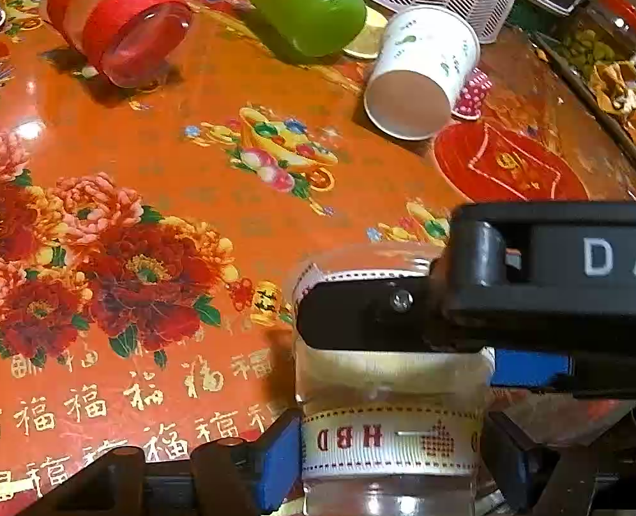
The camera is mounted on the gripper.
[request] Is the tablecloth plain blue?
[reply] No, it's orange-red with a floral pattern.
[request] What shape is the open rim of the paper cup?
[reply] Round.
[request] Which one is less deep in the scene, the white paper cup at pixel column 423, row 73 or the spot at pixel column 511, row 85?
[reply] the white paper cup at pixel column 423, row 73
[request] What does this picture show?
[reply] A black gripper is around a clear container with a printed band, over a table with a bright floral covering and other items such as a paper cup.
